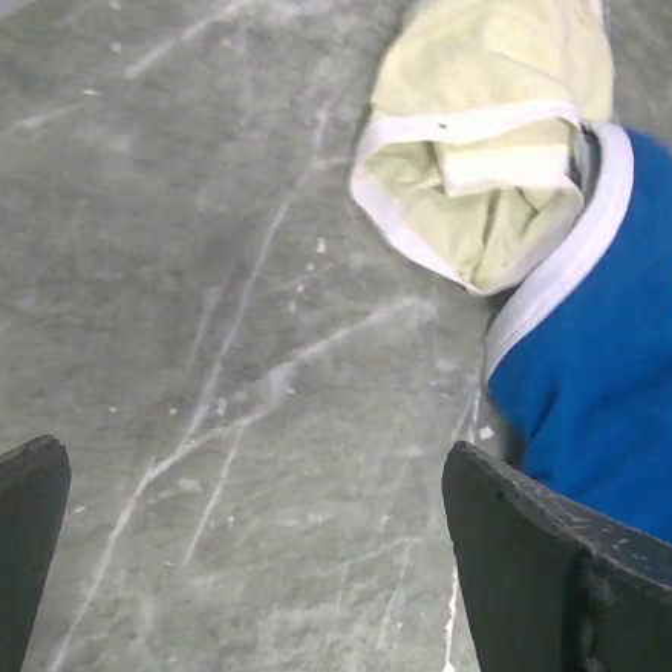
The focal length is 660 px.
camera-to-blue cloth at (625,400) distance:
12.5 inches
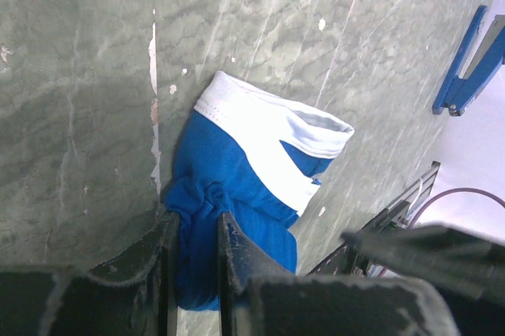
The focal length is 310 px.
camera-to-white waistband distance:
6.0 inches
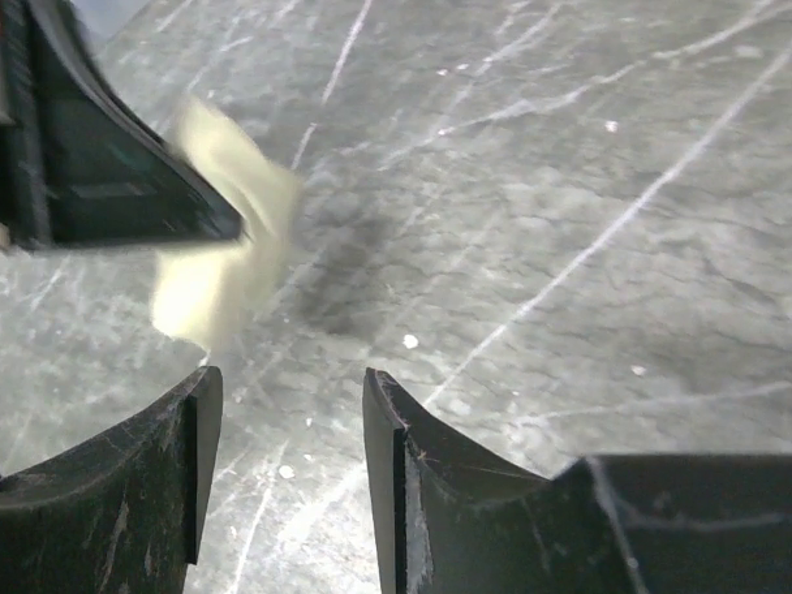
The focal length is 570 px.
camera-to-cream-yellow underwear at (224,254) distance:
9.8 inches
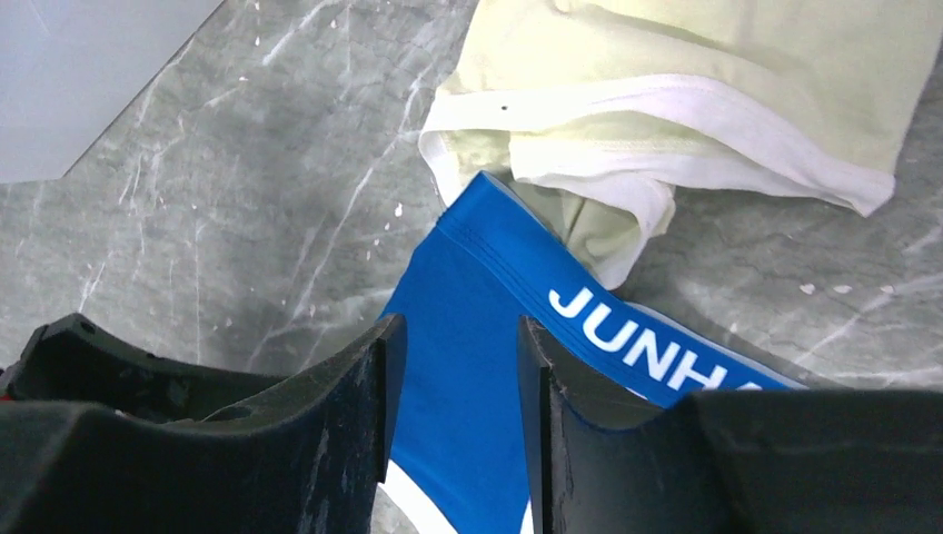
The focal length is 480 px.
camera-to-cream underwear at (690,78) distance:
5.6 inches
